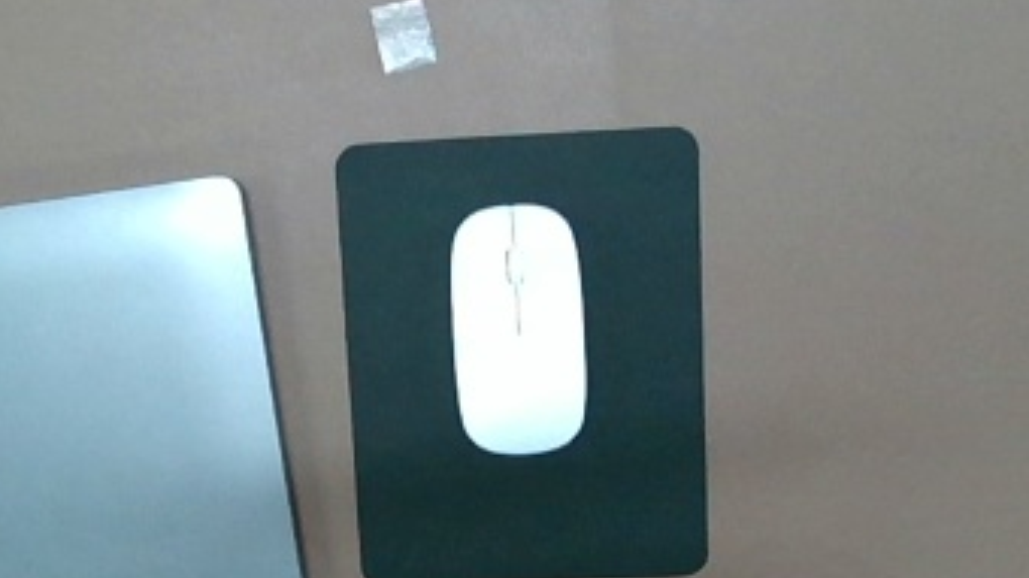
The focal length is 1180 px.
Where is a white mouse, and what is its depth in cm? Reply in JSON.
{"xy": [519, 261], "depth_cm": 52.9}
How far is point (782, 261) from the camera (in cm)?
52.9
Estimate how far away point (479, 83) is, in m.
0.522
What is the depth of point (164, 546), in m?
0.543
